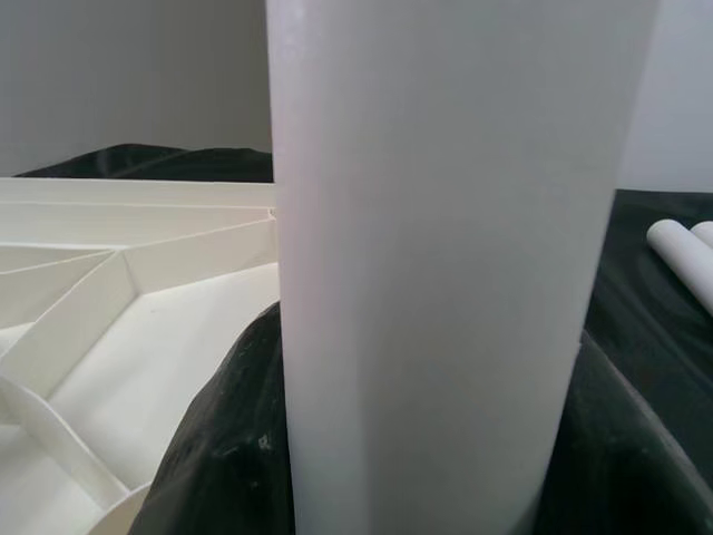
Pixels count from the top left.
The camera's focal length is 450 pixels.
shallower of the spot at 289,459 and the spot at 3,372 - the spot at 289,459
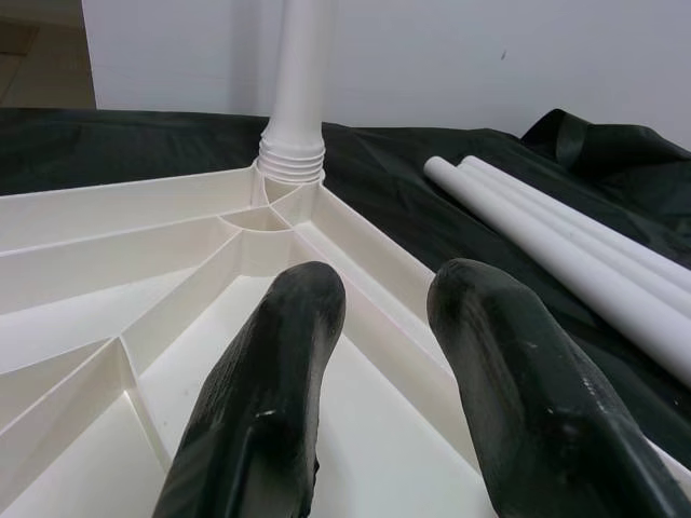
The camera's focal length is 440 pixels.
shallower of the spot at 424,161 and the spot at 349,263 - the spot at 349,263
